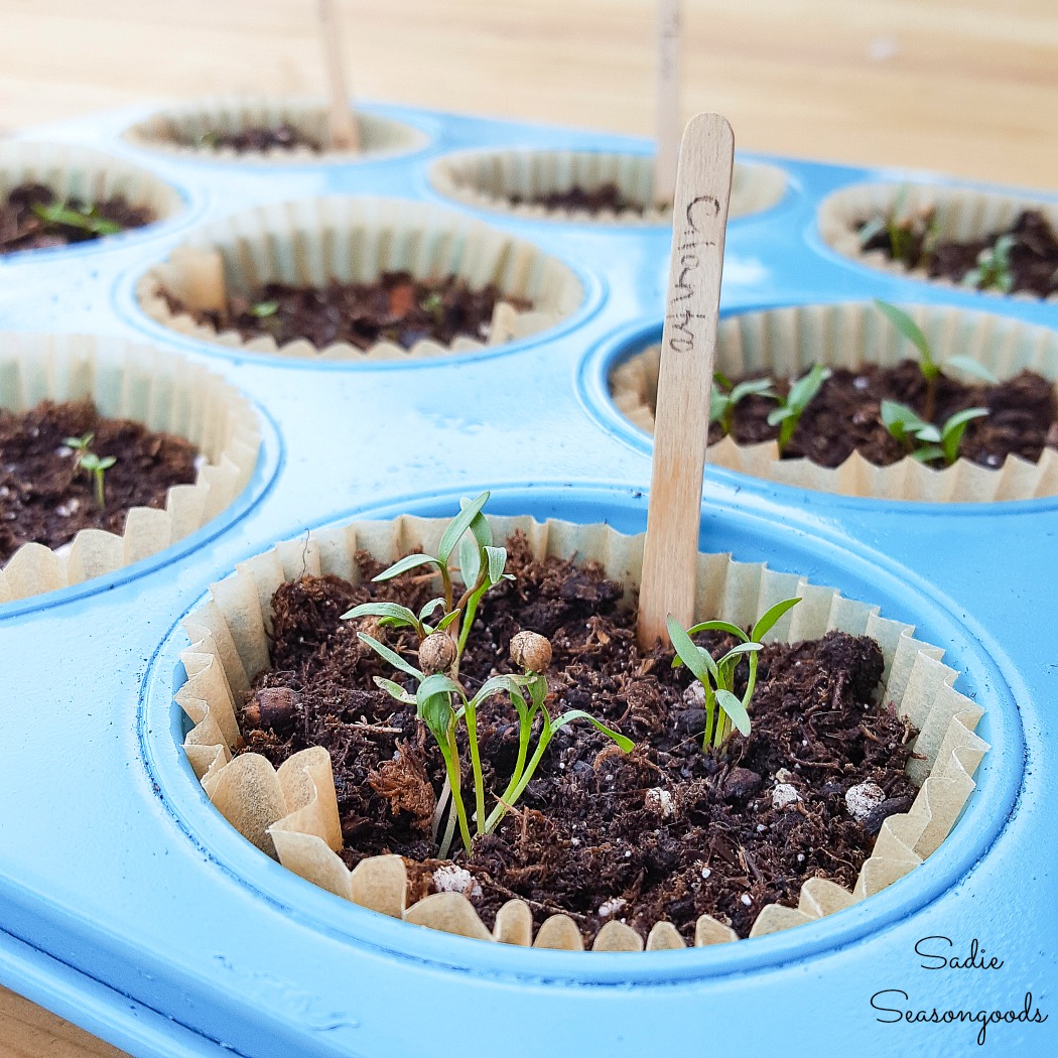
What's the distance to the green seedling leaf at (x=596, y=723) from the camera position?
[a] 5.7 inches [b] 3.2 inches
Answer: a
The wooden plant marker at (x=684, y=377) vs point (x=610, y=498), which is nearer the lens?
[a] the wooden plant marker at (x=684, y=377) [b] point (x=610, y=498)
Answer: a
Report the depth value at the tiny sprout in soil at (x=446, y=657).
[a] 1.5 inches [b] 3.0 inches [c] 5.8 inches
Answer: c
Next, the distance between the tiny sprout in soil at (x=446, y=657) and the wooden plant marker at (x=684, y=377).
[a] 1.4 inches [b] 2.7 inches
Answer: a
